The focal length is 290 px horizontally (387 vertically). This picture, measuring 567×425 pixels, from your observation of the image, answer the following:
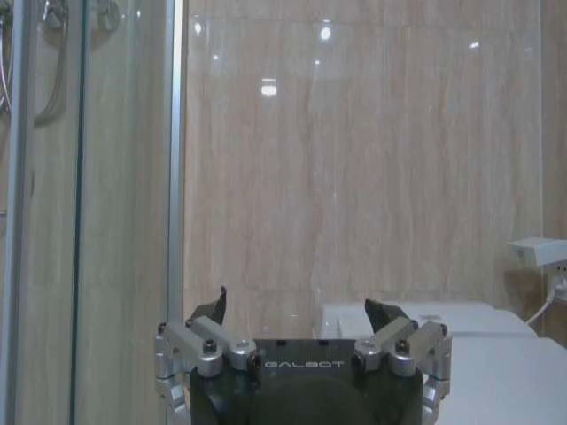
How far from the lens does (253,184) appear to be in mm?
826

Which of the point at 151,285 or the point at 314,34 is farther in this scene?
the point at 314,34

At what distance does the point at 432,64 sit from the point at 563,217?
0.485 m

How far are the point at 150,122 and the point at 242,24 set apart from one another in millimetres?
370

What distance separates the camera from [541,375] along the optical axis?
43.7 centimetres

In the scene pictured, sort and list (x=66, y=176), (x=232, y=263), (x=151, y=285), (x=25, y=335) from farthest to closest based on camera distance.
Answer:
(x=232, y=263) → (x=151, y=285) → (x=66, y=176) → (x=25, y=335)

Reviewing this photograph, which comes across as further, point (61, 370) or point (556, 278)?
point (556, 278)

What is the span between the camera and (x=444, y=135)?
0.841 m

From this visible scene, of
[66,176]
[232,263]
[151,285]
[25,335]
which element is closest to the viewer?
[25,335]

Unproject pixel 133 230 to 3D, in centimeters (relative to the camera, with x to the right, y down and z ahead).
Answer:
(-30.7, 2.1, 58.5)

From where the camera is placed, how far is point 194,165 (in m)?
0.818

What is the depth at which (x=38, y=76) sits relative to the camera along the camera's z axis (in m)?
0.387

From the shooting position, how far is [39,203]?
0.366 meters

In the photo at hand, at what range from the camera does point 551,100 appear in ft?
2.739

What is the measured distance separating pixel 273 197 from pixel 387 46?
0.491m

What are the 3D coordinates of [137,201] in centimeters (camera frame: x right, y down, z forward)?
(-30.6, -2.4, 60.0)

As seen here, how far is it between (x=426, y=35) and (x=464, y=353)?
721 mm

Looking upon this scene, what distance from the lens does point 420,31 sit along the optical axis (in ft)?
2.857

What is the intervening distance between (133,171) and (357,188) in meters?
0.576

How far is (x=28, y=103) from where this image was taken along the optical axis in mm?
368

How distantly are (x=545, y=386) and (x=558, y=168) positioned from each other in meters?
0.626

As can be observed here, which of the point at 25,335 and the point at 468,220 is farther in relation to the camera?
the point at 468,220

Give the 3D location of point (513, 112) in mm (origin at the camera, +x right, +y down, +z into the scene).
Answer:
(681, -234, 840)
